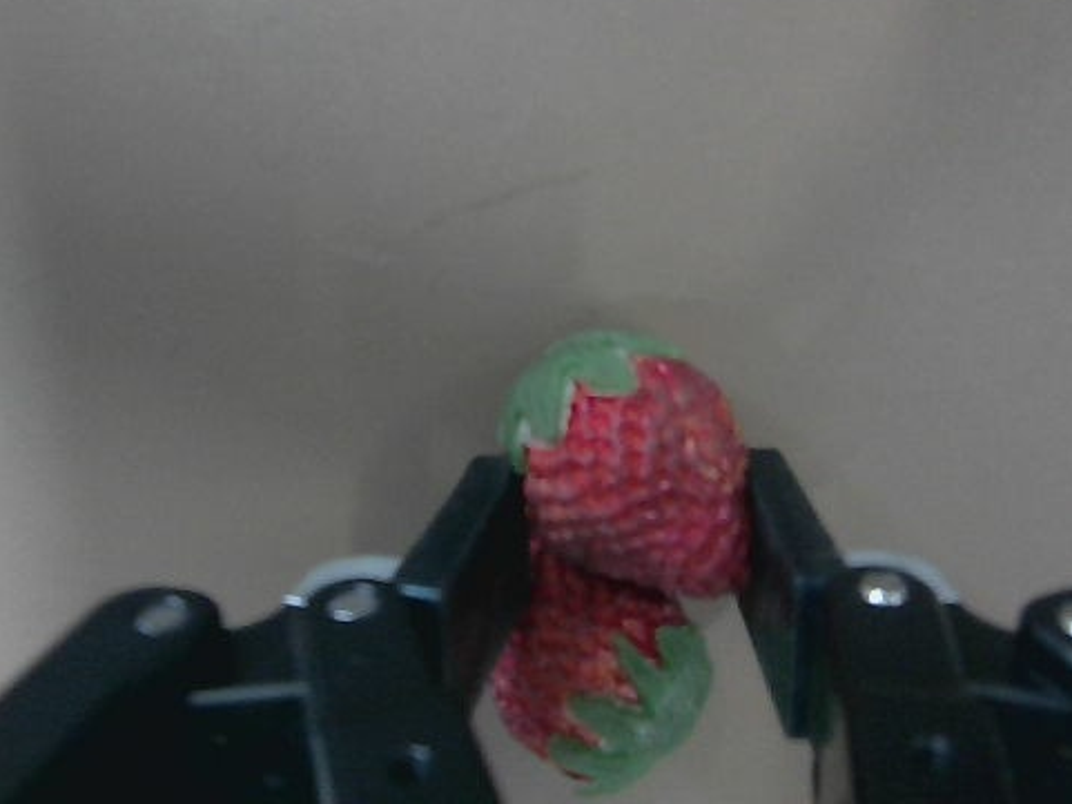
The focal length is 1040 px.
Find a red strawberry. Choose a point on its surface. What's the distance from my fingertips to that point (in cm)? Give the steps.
Where the fingertips would meet: at (623, 518), depth ≈ 15.9 cm
Red strawberry: at (622, 437), depth ≈ 13.0 cm
Ahead = object depth - fingertip depth = 13.0 - 15.9 = -2.9 cm
Right of the fingertips ≈ -0.2 cm
Down from the fingertips ≈ -1.7 cm
Straight-line distance = sqrt(ahead^2 + right^2 + down^2) = sqrt((-2.9)^2 + (-0.2)^2 + (-1.7)^2) = 3.4 cm
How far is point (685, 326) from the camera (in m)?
0.152
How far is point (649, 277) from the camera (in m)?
0.150
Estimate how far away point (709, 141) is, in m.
0.143
